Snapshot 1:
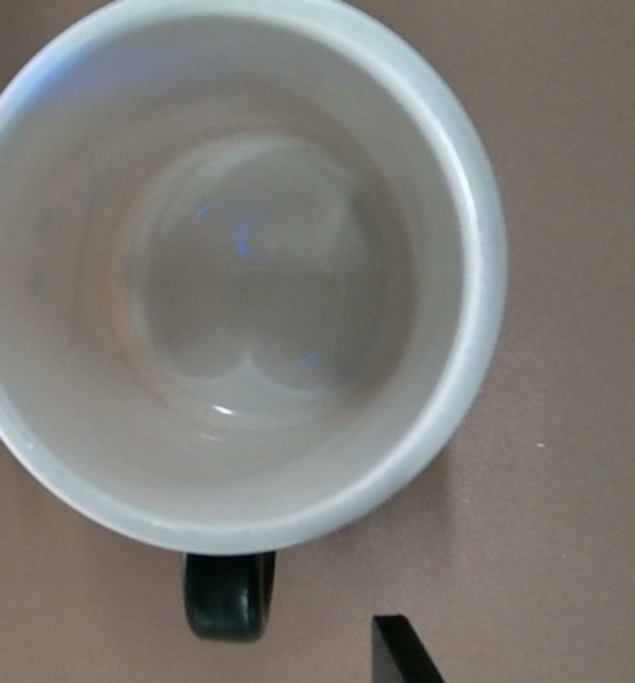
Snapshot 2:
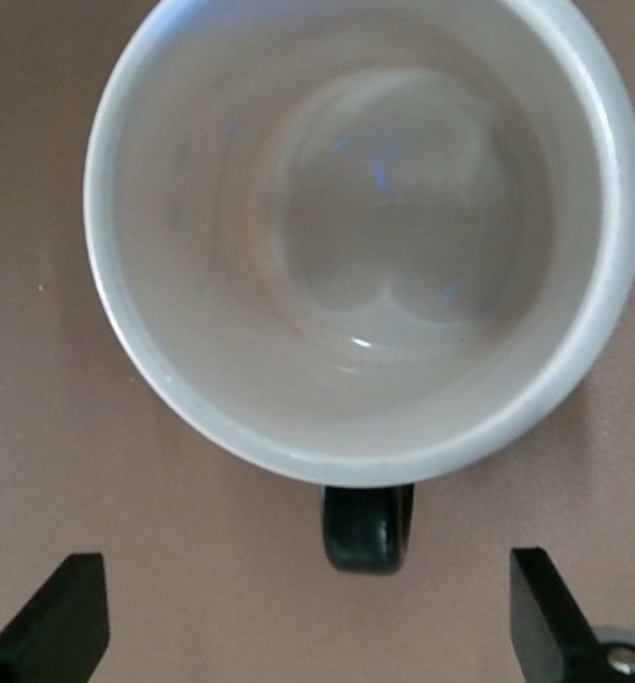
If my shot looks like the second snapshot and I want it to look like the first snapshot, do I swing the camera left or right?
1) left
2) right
2) right
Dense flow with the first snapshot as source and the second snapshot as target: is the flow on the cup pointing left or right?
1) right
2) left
1) right
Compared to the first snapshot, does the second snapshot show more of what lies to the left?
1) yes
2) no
1) yes
